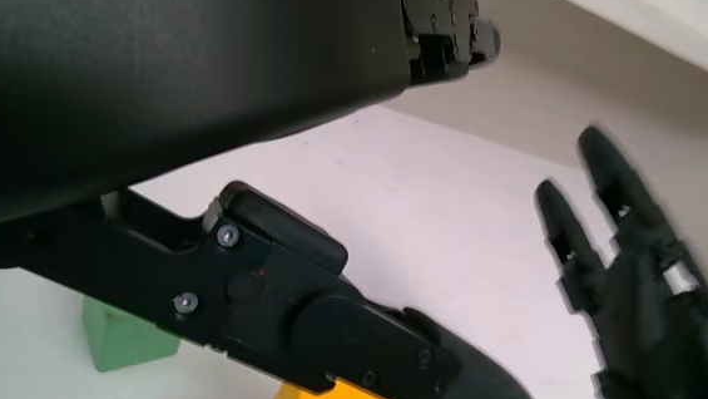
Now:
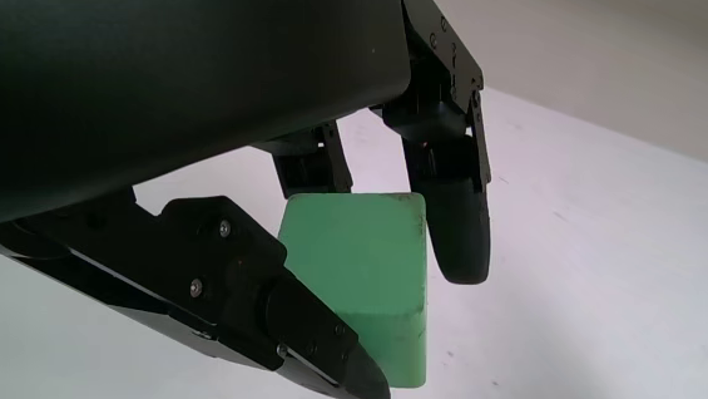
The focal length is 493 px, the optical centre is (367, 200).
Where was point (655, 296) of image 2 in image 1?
[486, 246]
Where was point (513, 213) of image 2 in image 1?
[370, 183]
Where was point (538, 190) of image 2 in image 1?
[392, 164]
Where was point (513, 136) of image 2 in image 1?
[370, 120]
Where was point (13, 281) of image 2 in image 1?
out of view
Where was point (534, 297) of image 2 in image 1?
[389, 248]
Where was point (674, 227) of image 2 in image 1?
[502, 194]
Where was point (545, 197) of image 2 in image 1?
[398, 170]
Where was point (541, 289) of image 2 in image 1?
[395, 241]
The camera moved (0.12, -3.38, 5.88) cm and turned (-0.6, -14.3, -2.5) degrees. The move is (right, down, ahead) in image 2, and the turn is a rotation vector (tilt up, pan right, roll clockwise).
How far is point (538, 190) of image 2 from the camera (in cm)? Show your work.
Same point in image 1: (392, 164)
Lens distortion: small
Corrected for the turn = (392, 164) rotated by (0.6, 14.3, 2.5) degrees = (521, 161)
Parallax in y = 161 − 190 = -29 px
Pixels from centre = 161 − 200 = -39 px
Depth = (focal length × move down − pixels from centre × move ahead) ÷ parallax = (493 × (-3.38) − (-39) × 5.88) ÷ (-29) = (-1666.34 − (-229.32)) ÷ (-29) = -1437.02 ÷ (-29) = 49.6 cm
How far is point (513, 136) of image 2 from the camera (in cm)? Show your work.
Same point in image 1: (370, 120)
Lens distortion: small
Corrected for the turn = (370, 120) rotated by (0.6, 14.3, 2.5) degrees = (500, 115)
Parallax in y = 115 − 136 = -21 px
Pixels from centre = 115 − 200 = -85 px
Depth = (focal length × move down − pixels from centre × move ahead) ÷ parallax = (493 × (-3.38) − (-85) × 5.88) ÷ (-21) = (-1666.34 − (-499.8)) ÷ (-21) = -1166.54 ÷ (-21) = 55.5 cm
